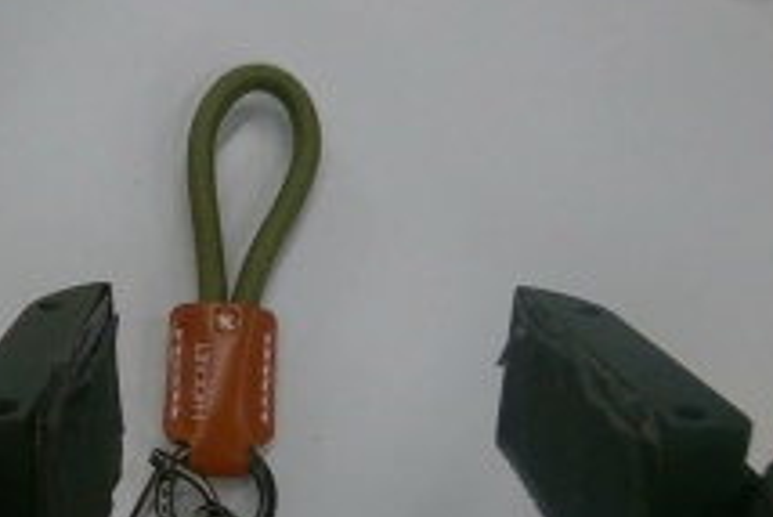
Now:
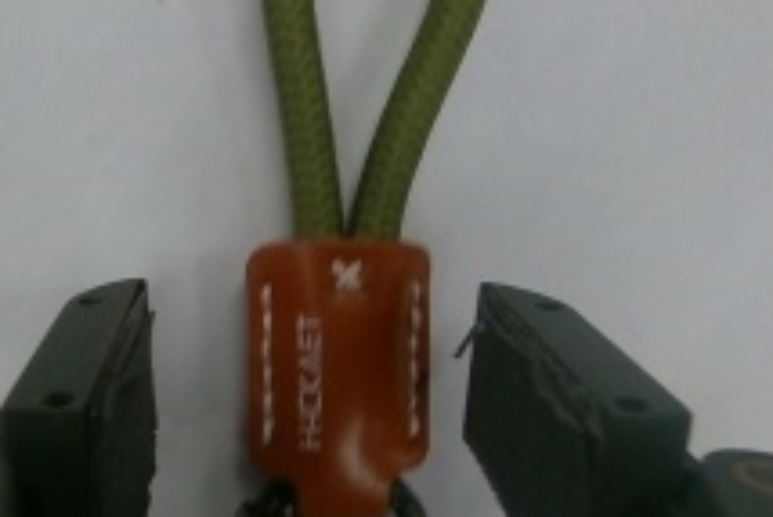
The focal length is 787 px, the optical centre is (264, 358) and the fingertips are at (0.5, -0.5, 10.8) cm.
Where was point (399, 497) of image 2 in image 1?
[254, 462]
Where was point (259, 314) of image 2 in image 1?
[174, 344]
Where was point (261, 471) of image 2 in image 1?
[169, 437]
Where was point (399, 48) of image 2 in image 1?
[265, 210]
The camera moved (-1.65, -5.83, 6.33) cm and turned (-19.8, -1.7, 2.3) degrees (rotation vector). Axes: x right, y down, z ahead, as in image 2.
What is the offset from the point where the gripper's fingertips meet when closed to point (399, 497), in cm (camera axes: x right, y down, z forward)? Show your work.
In image 1: (254, 462)
Lens distortion: small
Without the rotation = (254, 462) rotated by (19.8, 1.7, -2.3) degrees = (276, 187)
Shift in y = 187 − 497 = -310 px
Pixels from centre = 187 − 358 = -171 px
Depth = (focal length × move down − pixels from centre × move ahead) / shift = (787 × (-5.83) − (-171) × 6.33) / (-310) = (-4588.21 − (-1082.43)) / (-310) = -3505.78 / (-310) = 11.3 cm
Right of the camera = (x − centre x) × depth / focal length = (399 − 264) × 11.3 / 787 = 1.9 cm
Down from the camera = (y − centre y) × depth / focal length = (497 − 358) × 11.3 / 787 = 2.0 cm
From the fingertips = (right, down, depth) − fingertips = (1.9, 2.0, 11.3) − (0.5, -0.5, 10.8) = (1.4, 2.5, 0.5) cm
Would the fingertips close on that exact spot? no
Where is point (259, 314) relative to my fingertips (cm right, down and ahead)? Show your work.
In image 1: (174, 344)
Lens distortion: small
Without the rotation = (174, 344) rotated by (19.8, 1.7, -2.3) degrees = (186, 63)
Shift in y = 63 − 314 = -251 px
Pixels from centre = 63 − 358 = -295 px
Depth = (focal length × move down − pixels from centre × move ahead) / shift = (787 × (-5.83) − (-295) × 6.33) / (-251) = (-4588.21 − (-1867.35)) / (-251) = -2720.86 / (-251) = 10.8 cm
Right of the camera = (x − centre x) × depth / focal length = (259 − 264) × 10.8 / 787 = -0.1 cm
Down from the camera = (y − centre y) × depth / focal length = (314 − 358) × 10.8 / 787 = -0.6 cm
From the fingertips = (right, down, depth) − fingertips = (-0.1, -0.6, 10.8) − (0.5, -0.5, 10.8) = (-0.6, -0.1, 0.0) cm
Would the fingertips close on that exact spot? yes
